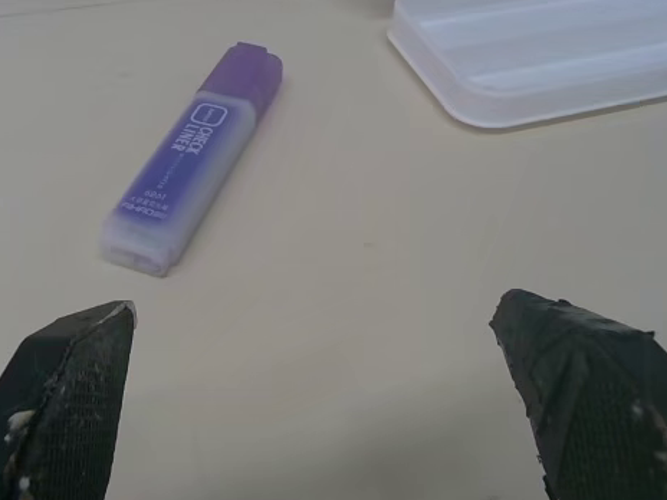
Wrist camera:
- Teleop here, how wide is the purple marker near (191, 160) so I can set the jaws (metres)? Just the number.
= 0.026
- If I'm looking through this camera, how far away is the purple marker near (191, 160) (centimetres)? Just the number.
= 20.0
